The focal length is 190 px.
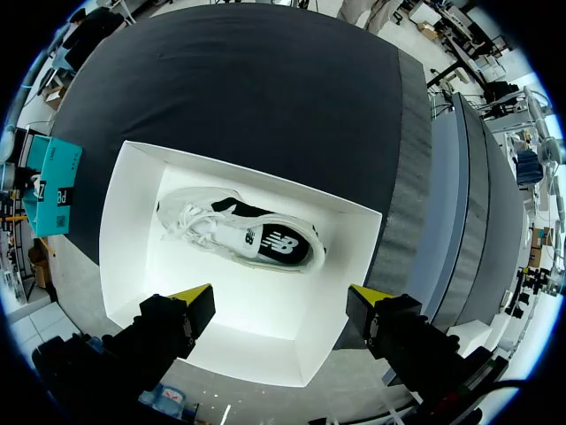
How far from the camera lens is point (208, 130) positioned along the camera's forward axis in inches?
12.97

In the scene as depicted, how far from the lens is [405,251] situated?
14.60 inches

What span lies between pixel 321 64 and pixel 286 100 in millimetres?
160

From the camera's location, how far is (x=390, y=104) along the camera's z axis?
35.6 centimetres

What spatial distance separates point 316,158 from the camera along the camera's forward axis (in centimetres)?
34.6

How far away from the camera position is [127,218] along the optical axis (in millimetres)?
245

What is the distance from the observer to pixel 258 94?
33.3 cm

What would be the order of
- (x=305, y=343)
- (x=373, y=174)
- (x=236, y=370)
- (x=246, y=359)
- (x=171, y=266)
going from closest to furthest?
(x=236, y=370) < (x=246, y=359) < (x=305, y=343) < (x=171, y=266) < (x=373, y=174)

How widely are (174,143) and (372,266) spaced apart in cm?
50.0

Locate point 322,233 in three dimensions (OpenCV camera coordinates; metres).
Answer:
(0.077, 0.031, 0.348)

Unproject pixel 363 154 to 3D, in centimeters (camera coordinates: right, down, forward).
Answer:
(17.2, -13.2, 35.3)

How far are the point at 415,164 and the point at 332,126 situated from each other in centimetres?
23.6

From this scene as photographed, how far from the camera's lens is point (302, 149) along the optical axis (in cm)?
34.4

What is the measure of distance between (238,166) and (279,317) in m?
0.306

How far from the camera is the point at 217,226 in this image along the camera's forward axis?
258 millimetres

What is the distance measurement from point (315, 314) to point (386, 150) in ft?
1.236

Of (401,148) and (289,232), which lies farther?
(401,148)

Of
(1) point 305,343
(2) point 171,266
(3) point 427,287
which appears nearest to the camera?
(1) point 305,343

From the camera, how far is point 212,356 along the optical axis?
23.4cm

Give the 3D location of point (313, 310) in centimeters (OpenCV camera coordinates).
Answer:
(6.2, 18.1, 32.8)

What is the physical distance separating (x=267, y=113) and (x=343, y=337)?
1.755 ft

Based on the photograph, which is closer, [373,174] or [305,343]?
[305,343]

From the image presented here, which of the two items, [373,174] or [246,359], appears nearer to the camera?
[246,359]
